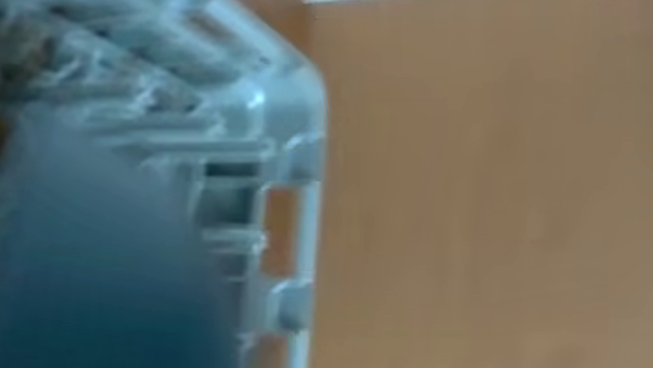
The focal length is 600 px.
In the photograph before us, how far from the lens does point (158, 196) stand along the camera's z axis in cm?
37.6

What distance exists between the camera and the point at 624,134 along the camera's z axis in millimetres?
488

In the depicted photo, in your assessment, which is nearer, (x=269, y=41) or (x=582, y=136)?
(x=269, y=41)

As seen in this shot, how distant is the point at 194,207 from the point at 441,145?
0.247 metres

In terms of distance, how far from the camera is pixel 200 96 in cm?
39.3

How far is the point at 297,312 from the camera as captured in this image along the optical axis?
378 millimetres

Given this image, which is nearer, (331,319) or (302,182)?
(302,182)

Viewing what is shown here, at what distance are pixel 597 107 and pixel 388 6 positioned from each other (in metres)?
0.227

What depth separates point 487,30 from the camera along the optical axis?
0.555 m

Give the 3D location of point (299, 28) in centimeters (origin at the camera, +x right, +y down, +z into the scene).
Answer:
(-2.6, -15.5, 60.5)

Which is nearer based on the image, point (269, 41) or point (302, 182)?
point (269, 41)

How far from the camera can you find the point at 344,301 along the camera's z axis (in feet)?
1.826

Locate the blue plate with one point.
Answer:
(66, 367)

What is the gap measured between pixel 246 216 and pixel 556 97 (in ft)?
0.979

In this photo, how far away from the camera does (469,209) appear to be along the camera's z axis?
0.527m

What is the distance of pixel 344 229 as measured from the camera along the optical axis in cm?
57.0

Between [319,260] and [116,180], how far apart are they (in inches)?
10.70

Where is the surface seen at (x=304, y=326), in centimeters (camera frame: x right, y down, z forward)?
(-1.3, 9.1, 37.5)
